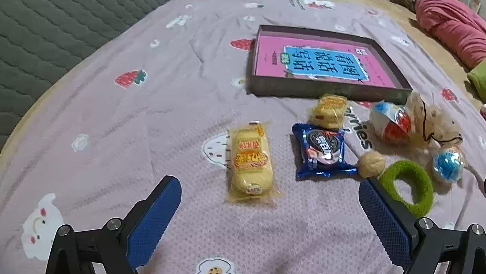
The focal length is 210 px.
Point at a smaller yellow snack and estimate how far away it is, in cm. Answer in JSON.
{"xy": [328, 112], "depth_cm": 26.3}
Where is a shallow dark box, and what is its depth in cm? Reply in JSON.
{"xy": [319, 91], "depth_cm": 34.0}
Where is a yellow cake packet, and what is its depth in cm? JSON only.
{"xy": [250, 162], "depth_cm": 21.1}
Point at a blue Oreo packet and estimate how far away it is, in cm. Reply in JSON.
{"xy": [321, 152], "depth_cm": 23.4}
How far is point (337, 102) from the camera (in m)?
0.291
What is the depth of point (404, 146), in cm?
26.3
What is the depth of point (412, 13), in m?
1.185
